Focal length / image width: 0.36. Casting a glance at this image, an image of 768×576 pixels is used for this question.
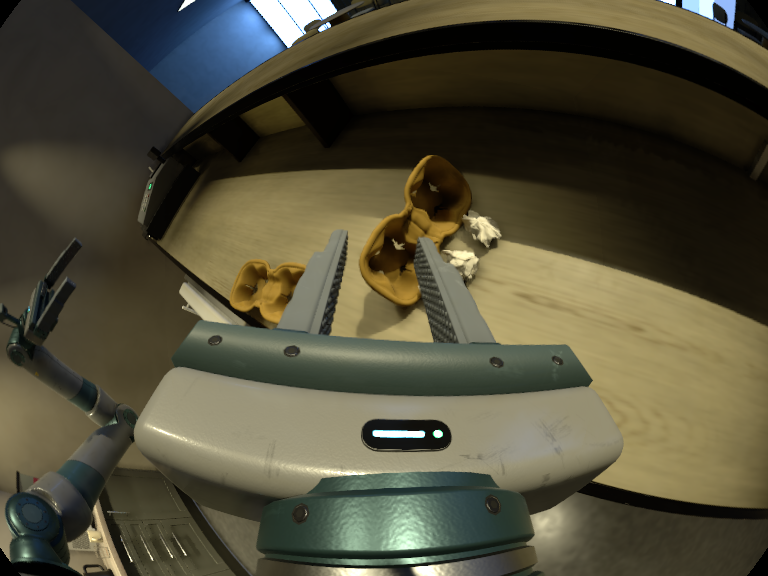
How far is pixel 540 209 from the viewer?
33.6 centimetres

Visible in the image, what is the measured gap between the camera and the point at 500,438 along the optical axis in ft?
0.171

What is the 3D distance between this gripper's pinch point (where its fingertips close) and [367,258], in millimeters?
122

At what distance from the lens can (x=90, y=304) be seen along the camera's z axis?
0.989 metres

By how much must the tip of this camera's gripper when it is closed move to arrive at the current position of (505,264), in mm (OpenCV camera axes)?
(156, 0, 125)

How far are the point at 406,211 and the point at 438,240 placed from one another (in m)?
0.060

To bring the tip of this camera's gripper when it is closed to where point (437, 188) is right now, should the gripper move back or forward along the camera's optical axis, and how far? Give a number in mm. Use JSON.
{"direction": "forward", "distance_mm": 185}

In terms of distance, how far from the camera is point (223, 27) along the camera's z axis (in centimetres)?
521.2

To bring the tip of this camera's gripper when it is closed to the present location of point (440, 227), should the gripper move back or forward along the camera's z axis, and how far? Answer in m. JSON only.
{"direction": "forward", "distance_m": 0.170}

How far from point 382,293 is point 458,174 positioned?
203 millimetres

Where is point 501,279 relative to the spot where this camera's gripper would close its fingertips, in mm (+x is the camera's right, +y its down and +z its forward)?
(148, 19, 120)

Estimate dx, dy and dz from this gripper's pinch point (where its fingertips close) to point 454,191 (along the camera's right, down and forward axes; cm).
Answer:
(10.7, -11.4, 18.4)

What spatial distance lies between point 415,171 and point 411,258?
121 mm

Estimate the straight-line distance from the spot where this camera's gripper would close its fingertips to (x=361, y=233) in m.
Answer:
0.259

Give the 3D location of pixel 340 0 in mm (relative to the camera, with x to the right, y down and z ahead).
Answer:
(-1289, -8520, 5051)

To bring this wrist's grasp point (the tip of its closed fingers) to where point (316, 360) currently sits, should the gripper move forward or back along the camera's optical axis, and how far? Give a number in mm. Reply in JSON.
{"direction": "back", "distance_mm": 136}

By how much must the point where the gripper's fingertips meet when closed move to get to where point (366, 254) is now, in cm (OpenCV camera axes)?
(-1.8, -0.9, 11.5)

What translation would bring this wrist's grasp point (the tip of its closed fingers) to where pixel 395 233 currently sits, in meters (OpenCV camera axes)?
(0.017, -0.042, 0.157)

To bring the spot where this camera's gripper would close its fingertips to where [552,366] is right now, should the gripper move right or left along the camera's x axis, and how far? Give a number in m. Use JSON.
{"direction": "right", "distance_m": 0.055}

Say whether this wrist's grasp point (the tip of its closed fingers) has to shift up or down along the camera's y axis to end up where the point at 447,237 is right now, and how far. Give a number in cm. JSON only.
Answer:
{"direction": "up", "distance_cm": 4.2}
